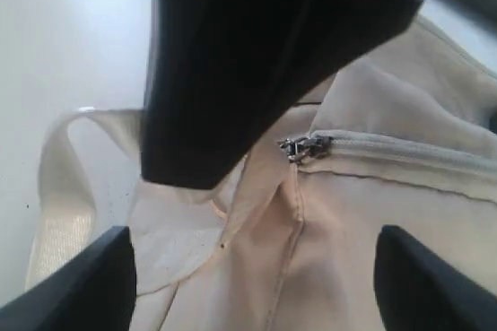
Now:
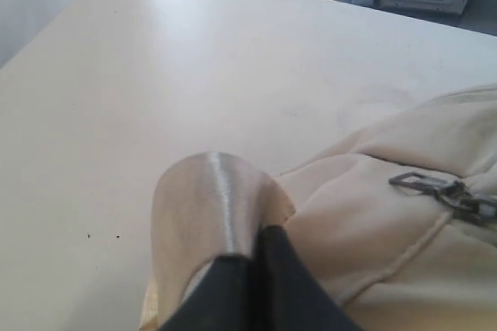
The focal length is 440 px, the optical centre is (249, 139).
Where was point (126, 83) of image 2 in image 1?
[34, 40]
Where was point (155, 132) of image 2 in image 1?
[75, 87]
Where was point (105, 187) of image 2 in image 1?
[29, 153]
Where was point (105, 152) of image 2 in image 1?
[23, 117]
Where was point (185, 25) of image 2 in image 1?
out of view
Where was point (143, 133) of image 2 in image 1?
[62, 90]
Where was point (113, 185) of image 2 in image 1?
[37, 149]
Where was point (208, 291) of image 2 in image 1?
on the gripper
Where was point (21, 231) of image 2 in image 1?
out of view
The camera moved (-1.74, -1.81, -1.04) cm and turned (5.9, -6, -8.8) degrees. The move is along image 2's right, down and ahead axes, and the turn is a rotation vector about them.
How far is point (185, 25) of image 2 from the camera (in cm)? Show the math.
Match in image 1: out of view, so can't triangulate
Estimated depth ~ 54.2 cm
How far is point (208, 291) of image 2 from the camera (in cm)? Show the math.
Match in image 1: it moves with the camera, so can't triangulate
Estimated depth ~ 8.3 cm
